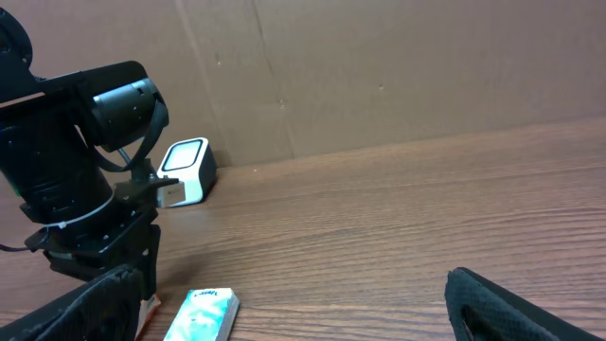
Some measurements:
1. Can you tell me which is farther away, the point at 269,134 or the point at 77,262?
The point at 269,134.
2. Depth reading at the point at 220,98?
62.7 cm.
3. What is the range offset of the point at 364,70 behind the point at 376,197?
9.8 cm.
4. Tell me how far it is between the point at 376,197 and the point at 470,195.
12.3 cm.
5. Which is the more distant of the point at 339,181 and the point at 470,195?
The point at 339,181.
